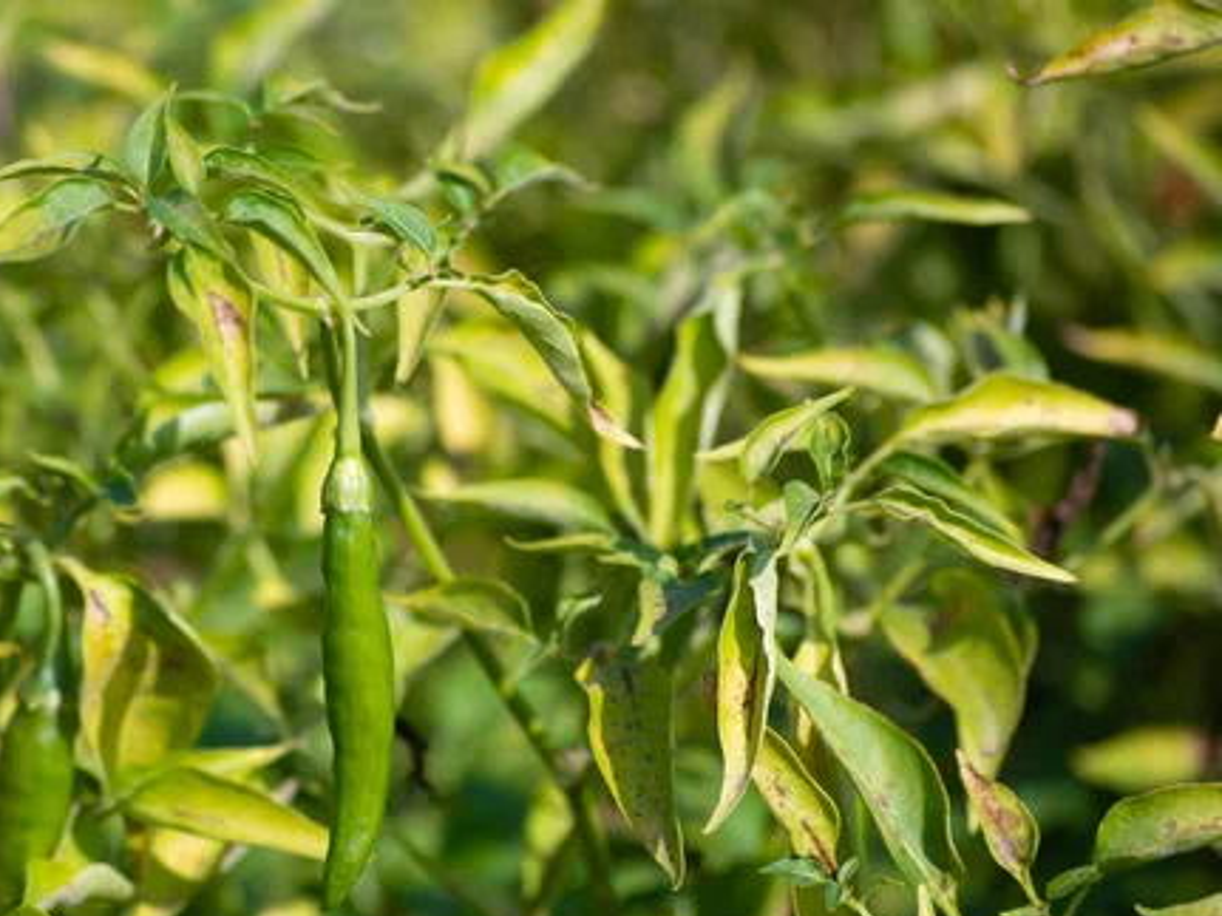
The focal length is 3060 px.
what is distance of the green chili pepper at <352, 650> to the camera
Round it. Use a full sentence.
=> The distance between the lens and the green chili pepper at <352, 650> is 48cm.
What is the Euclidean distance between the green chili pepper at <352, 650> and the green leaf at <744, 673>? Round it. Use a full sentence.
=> Measured point to point, the green chili pepper at <352, 650> and the green leaf at <744, 673> are 6cm apart.
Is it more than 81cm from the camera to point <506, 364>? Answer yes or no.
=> No
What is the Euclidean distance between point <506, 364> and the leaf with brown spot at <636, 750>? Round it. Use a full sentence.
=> In the real scene, point <506, 364> and the leaf with brown spot at <636, 750> are separated by 10cm, point to point.
